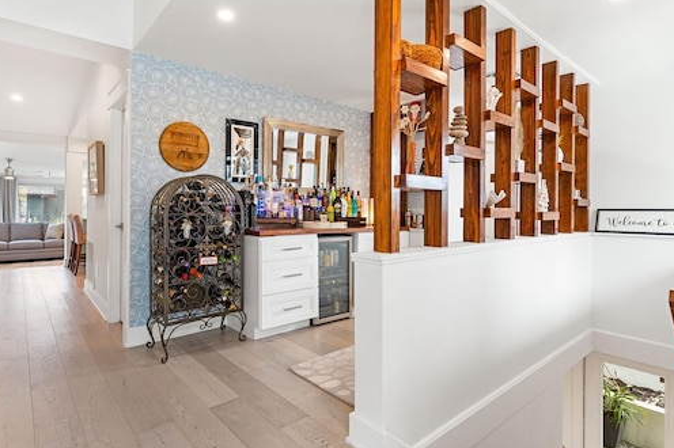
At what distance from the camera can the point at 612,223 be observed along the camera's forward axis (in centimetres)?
368

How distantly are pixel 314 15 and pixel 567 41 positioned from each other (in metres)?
1.95

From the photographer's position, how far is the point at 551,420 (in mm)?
2841

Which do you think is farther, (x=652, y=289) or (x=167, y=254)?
(x=652, y=289)

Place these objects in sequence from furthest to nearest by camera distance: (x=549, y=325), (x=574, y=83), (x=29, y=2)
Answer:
1. (x=574, y=83)
2. (x=549, y=325)
3. (x=29, y=2)

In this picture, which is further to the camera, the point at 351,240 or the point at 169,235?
the point at 351,240

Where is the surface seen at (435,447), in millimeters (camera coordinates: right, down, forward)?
(461, 1058, 1842)

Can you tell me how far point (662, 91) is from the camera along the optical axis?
3445 millimetres

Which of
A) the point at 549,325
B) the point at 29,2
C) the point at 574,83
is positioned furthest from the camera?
the point at 574,83

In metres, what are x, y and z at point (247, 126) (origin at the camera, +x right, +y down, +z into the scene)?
(-0.85, -0.93, 3.43)

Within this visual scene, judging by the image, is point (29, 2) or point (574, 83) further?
point (574, 83)

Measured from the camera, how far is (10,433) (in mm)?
1677

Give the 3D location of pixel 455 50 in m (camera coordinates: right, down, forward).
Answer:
(0.64, -0.94, 2.01)

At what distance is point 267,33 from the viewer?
2.51 meters

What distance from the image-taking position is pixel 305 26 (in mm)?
2457

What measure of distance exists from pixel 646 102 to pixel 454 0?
255 centimetres

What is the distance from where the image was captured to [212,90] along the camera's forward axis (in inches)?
125

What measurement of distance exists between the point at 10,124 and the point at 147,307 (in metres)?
4.86

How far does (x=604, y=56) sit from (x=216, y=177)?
133 inches

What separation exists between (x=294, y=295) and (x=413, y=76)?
2.08 m

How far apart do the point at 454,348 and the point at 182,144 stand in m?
2.51

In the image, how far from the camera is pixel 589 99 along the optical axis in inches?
148

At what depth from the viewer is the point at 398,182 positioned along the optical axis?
1.69 meters
